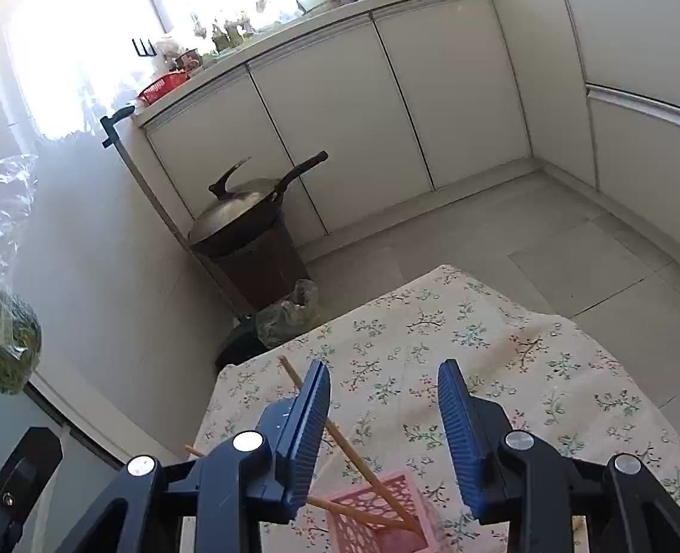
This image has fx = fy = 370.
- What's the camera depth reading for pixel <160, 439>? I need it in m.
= 0.655
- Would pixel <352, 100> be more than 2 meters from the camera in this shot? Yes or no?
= No.
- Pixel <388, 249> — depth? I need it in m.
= 1.225
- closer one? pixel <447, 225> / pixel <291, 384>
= pixel <291, 384>
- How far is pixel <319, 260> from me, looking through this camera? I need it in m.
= 1.360
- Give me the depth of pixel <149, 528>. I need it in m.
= 0.054
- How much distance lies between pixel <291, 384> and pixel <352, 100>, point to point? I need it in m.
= 0.878
